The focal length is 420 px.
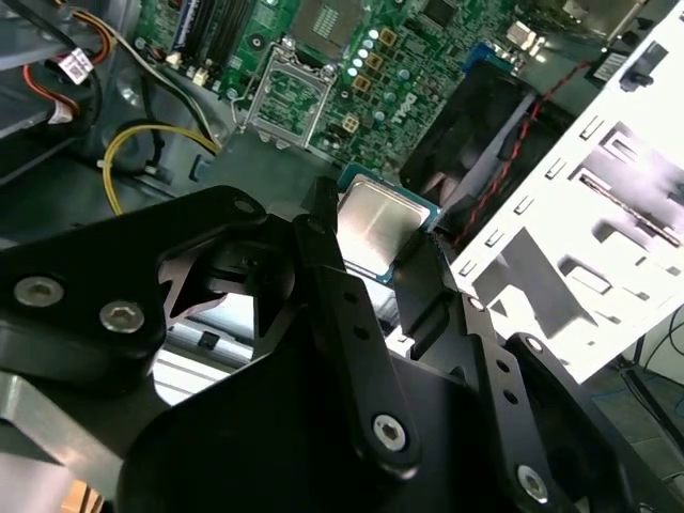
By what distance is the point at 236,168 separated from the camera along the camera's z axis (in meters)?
0.271

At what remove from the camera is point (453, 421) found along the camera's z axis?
3.13 inches

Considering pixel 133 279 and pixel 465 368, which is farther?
pixel 465 368

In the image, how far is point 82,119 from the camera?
1.022 ft

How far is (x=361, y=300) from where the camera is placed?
0.294 ft

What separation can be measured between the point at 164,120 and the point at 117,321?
1.072ft

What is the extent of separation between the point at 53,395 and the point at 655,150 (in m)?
0.452

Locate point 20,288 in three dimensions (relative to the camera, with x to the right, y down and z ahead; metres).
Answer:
(-0.048, 0.005, 0.063)

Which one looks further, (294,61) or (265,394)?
(294,61)

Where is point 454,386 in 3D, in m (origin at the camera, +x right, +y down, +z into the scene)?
(0.024, 0.028, 0.088)

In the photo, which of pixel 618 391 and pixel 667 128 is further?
pixel 618 391

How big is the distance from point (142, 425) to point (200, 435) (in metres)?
0.011

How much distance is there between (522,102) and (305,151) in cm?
20.2

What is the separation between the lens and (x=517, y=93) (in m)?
0.209

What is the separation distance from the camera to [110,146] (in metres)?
0.283

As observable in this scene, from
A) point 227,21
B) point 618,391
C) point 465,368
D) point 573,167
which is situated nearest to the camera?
point 465,368

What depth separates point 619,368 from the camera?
4.144 feet

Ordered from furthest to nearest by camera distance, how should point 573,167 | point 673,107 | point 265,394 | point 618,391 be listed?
1. point 618,391
2. point 673,107
3. point 573,167
4. point 265,394

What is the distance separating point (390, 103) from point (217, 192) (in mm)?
256

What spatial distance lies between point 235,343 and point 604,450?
217 mm

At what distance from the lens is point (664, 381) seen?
1720mm

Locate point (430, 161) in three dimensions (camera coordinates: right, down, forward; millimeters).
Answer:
(59, -61, 279)

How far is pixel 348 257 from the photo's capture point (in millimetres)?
156
